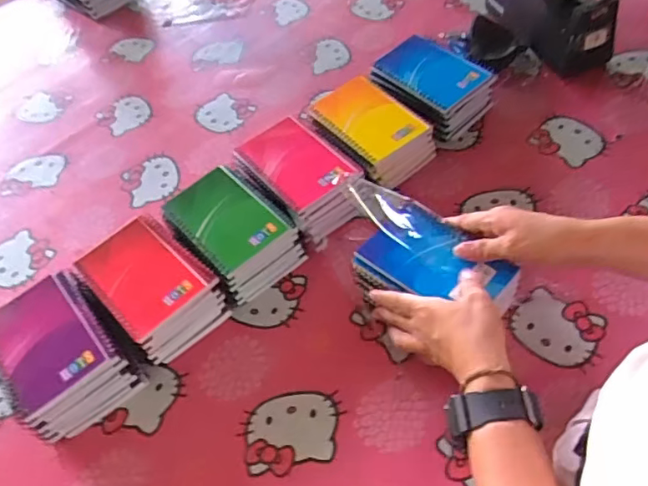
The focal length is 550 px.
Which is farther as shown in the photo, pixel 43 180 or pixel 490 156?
pixel 43 180

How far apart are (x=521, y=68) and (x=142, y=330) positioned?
0.580 metres

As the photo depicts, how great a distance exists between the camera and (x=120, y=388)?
1.714ft

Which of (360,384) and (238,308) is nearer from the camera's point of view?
(360,384)

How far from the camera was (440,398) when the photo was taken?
48.8 cm

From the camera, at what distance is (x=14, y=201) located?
0.725 meters

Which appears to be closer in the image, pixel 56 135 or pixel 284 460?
pixel 284 460

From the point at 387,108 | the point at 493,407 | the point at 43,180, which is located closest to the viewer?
the point at 493,407

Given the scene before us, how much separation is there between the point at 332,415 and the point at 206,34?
0.658m

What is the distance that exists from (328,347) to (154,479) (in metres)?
0.191

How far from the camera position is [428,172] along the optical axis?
2.106 feet

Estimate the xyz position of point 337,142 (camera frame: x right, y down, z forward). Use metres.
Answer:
(0.016, -0.115, 0.628)

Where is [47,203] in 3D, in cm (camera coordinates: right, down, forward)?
(-35.5, -5.1, 71.9)

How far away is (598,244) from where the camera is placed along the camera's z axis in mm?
443

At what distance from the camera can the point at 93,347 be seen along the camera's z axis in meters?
0.510

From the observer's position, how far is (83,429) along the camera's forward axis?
522mm

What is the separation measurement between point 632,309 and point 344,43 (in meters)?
0.556

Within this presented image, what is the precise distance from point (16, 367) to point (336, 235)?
32.5 centimetres

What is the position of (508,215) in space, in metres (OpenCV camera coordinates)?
(0.165, -0.025, 0.481)

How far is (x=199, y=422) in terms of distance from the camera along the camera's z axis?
20.08 inches

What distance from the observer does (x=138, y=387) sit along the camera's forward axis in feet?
1.747

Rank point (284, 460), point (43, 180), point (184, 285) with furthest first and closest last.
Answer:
1. point (43, 180)
2. point (184, 285)
3. point (284, 460)

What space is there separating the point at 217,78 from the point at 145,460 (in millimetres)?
547
